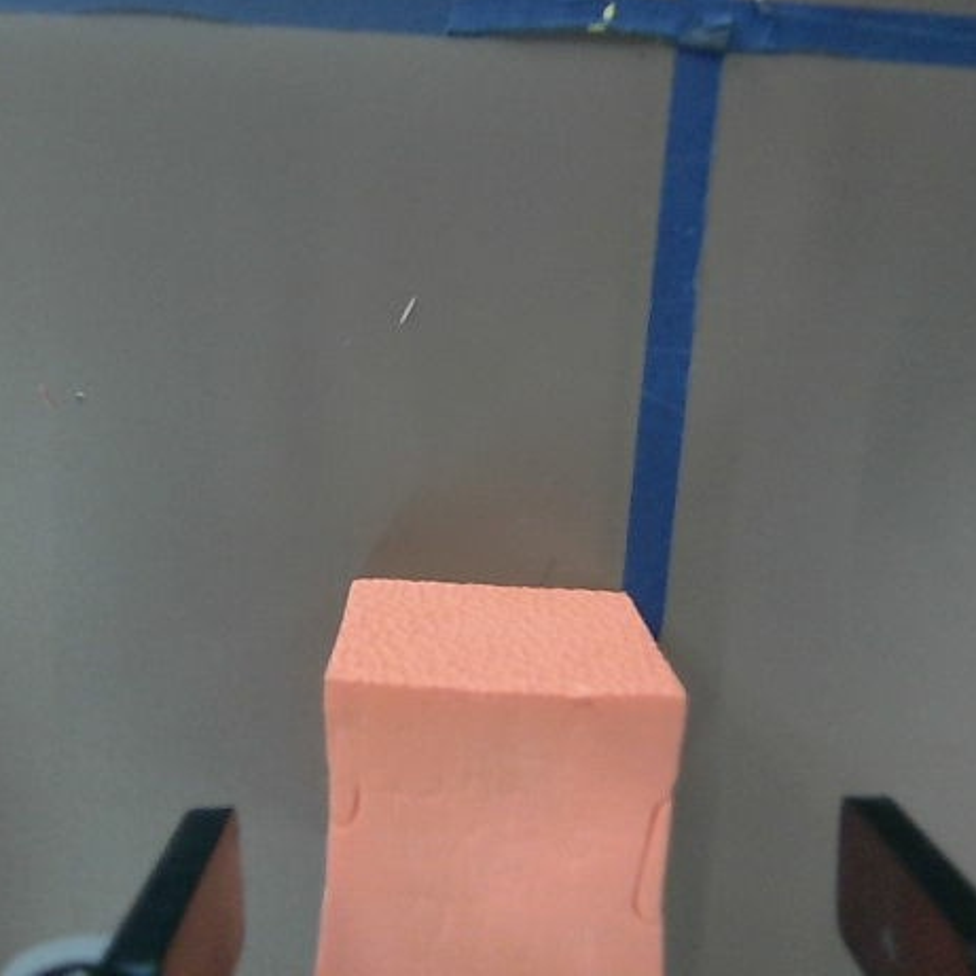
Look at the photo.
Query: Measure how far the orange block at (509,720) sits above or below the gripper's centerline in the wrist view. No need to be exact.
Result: Go 2cm up.
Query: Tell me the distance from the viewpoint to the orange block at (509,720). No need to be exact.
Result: I'd estimate 16cm.
